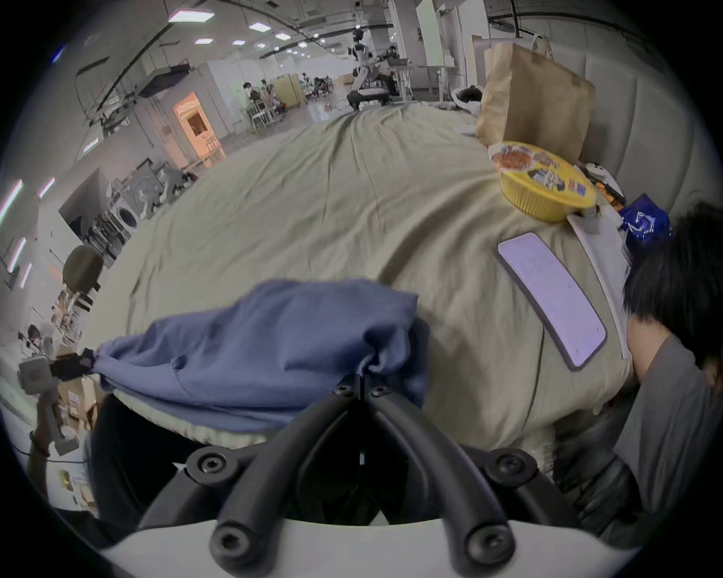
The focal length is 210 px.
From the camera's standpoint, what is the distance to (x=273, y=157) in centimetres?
55.2

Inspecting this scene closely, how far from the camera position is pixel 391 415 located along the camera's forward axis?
0.073 m

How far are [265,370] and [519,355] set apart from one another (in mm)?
213

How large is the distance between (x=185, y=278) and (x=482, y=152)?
0.637m

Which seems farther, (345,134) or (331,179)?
(345,134)

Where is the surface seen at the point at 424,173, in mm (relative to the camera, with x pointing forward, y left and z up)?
(323, -107, 198)

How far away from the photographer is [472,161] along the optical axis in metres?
0.328

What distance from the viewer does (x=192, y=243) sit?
14.32 inches

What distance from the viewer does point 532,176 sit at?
206mm

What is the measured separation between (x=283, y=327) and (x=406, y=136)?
20.75 inches

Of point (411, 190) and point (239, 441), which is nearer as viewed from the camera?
point (239, 441)

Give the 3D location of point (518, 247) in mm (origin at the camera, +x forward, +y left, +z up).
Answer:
(206, -184, 49)

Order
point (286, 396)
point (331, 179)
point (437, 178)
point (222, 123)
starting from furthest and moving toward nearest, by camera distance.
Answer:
point (222, 123)
point (331, 179)
point (437, 178)
point (286, 396)

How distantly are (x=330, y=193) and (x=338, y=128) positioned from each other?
460 mm

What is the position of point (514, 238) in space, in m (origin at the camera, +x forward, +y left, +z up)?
(0.214, -0.186, 0.062)

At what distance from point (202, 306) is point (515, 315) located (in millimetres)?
379

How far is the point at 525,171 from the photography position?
0.213 m

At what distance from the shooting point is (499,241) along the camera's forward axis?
0.218m

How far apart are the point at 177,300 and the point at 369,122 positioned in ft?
2.442

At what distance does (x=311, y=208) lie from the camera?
31.9 centimetres

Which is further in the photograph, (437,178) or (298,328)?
(437,178)

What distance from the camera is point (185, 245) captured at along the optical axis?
37.0 centimetres

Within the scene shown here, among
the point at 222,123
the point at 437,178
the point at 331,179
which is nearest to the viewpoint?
the point at 437,178
